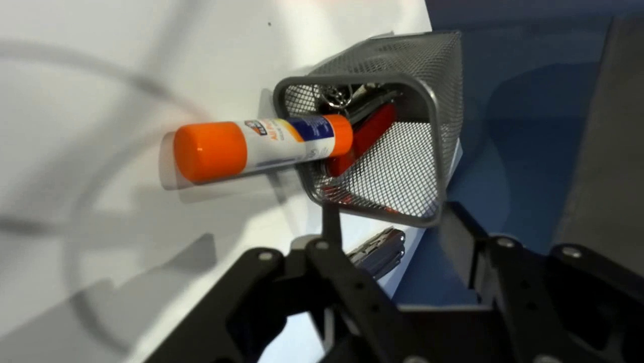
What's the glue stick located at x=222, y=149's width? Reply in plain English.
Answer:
The width across the glue stick located at x=222, y=149 works out to 2.4 centimetres.
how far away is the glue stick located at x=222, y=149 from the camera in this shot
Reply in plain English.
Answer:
From the viewpoint of this photo, the glue stick located at x=222, y=149 is 16.2 centimetres away.
